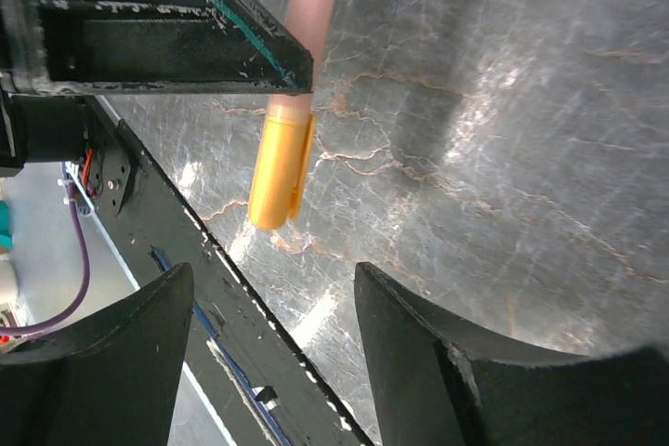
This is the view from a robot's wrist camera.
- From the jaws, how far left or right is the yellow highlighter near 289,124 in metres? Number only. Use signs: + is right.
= 0.006
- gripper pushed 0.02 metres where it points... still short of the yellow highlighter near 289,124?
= Yes
